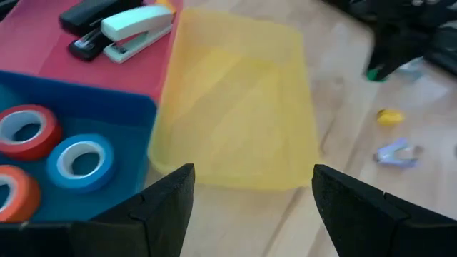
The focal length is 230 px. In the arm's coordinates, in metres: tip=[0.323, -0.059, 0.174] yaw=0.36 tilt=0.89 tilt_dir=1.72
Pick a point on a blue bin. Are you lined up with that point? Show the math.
Blue bin: pixel (107, 113)
Where the gripper would land if lowered straight down: (199, 224)
Gap right in the picture: about -0.124 m
Gap up in the picture: about 0.120 m
Picture right, in the arm's axes = (cos(yaw), sin(yaw)) = (cos(0.36), sin(0.36)) = (0.936, 0.352)
Picture up, in the arm's axes = (-sin(yaw), cos(yaw)) = (-0.352, 0.936)
Move = gap right * picture right + gap up * picture up = -0.124 * (0.936, 0.352) + 0.120 * (-0.352, 0.936) = (-0.158, 0.069) m
New position = tip + move = (0.323, -0.059) + (-0.158, 0.069) = (0.165, 0.010) m
Length of the move = sqrt((-0.158)^2 + 0.069^2) = 0.172 m
Lined up (within 0.02 m)? 0.172 >= 0.02, so no
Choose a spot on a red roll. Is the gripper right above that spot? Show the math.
Red roll: pixel (26, 131)
Where the gripper would land if lowered straight down: (199, 224)
Gap right in the picture: about -0.210 m
Gap up in the picture: about 0.095 m
Picture right, in the arm's axes = (cos(yaw), sin(yaw)) = (cos(0.36), sin(0.36)) = (0.936, 0.352)
Picture up, in the arm's axes = (-sin(yaw), cos(yaw)) = (-0.352, 0.936)
Move = gap right * picture right + gap up * picture up = -0.210 * (0.936, 0.352) + 0.095 * (-0.352, 0.936) = (-0.230, 0.015) m
New position = tip + move = (0.323, -0.059) + (-0.230, 0.015) = (0.093, -0.044) m
Length of the move = sqrt((-0.230)^2 + 0.015^2) = 0.230 m
Lined up (within 0.02 m)? 0.230 >= 0.02, so no
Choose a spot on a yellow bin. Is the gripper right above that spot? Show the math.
Yellow bin: pixel (239, 117)
Where the gripper would land if lowered straight down: (199, 224)
Gap right in the picture: about 0.049 m
Gap up in the picture: about 0.150 m
Picture right, in the arm's axes = (cos(yaw), sin(yaw)) = (cos(0.36), sin(0.36)) = (0.936, 0.352)
Picture up, in the arm's axes = (-sin(yaw), cos(yaw)) = (-0.352, 0.936)
Move = gap right * picture right + gap up * picture up = 0.049 * (0.936, 0.352) + 0.150 * (-0.352, 0.936) = (-0.007, 0.158) m
New position = tip + move = (0.323, -0.059) + (-0.007, 0.158) = (0.316, 0.099) m
Length of the move = sqrt((-0.007)^2 + 0.158^2) = 0.158 m
Lined up (within 0.02 m)? 0.158 >= 0.02, so no
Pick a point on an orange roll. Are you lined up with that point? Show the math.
Orange roll: pixel (13, 194)
Where the gripper would land if lowered straight down: (199, 224)
Gap right in the picture: about -0.182 m
Gap up in the picture: about 0.018 m
Picture right, in the arm's axes = (cos(yaw), sin(yaw)) = (cos(0.36), sin(0.36)) = (0.936, 0.352)
Picture up, in the arm's axes = (-sin(yaw), cos(yaw)) = (-0.352, 0.936)
Move = gap right * picture right + gap up * picture up = -0.182 * (0.936, 0.352) + 0.018 * (-0.352, 0.936) = (-0.177, -0.047) m
New position = tip + move = (0.323, -0.059) + (-0.177, -0.047) = (0.146, -0.106) m
Length of the move = sqrt((-0.177)^2 + (-0.047)^2) = 0.183 m
Lined up (within 0.02 m)? 0.183 >= 0.02, so no
